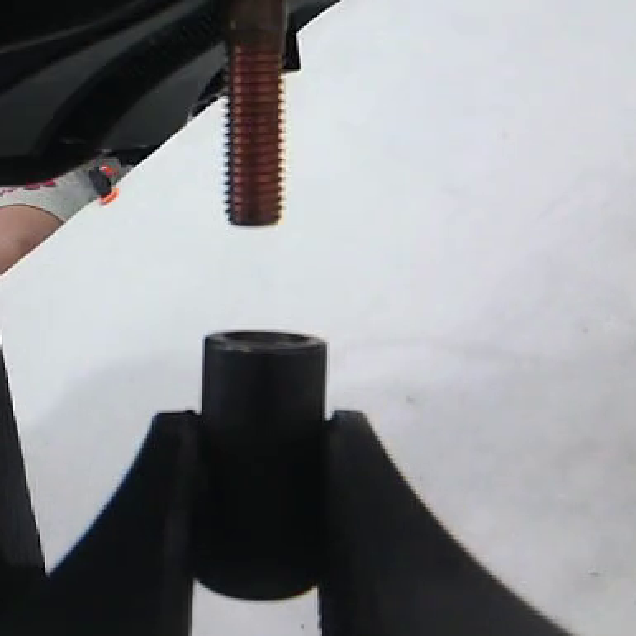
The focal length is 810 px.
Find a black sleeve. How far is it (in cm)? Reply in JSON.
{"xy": [263, 428], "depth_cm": 10.5}
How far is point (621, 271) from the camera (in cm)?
36.6
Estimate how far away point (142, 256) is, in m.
0.61
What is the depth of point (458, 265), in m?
0.42
